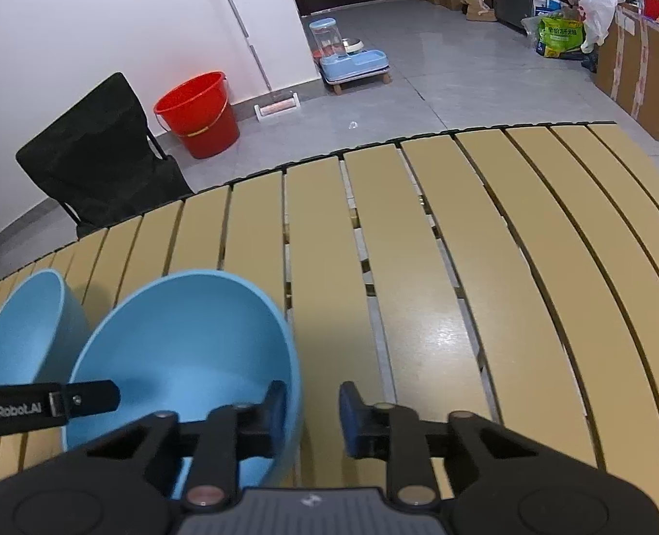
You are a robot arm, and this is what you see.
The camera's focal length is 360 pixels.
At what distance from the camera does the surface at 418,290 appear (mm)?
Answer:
It's roughly 236 mm from the lens.
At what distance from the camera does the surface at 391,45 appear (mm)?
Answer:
It's roughly 1879 mm from the lens.
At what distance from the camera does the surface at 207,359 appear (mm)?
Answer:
It's roughly 203 mm from the lens.
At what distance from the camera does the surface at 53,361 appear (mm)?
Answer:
It's roughly 192 mm from the lens.
